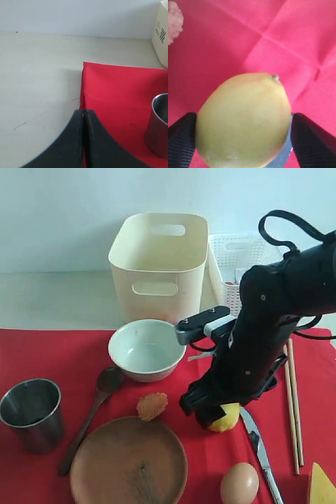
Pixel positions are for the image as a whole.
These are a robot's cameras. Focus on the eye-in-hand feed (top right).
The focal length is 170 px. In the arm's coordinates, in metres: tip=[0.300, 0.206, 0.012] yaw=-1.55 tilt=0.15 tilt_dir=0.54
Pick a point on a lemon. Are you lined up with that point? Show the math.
Lemon: pixel (244, 119)
Spot straight below the gripper: (246, 125)
Error right in the picture ≈ 0.000 m
Error up in the picture ≈ 0.015 m
Picture right, in the arm's axes = (cos(yaw), sin(yaw)) = (cos(-1.55), sin(-1.55)) = (0.021, -1.000)
Picture up, in the arm's axes = (-sin(yaw), cos(yaw)) = (1.000, 0.021)
Move = error right * picture right + error up * picture up = 0.000 * (0.021, -1.000) + 0.015 * (1.000, 0.021) = (0.015, 0.000) m
Target = tip + move = (0.300, 0.206) + (0.015, 0.000) = (0.315, 0.206) m
Distance to move = sqrt(0.015^2 + 0.000^2) = 0.015 m
Lined up (within 0.02 m)? 0.015 < 0.02, so yes
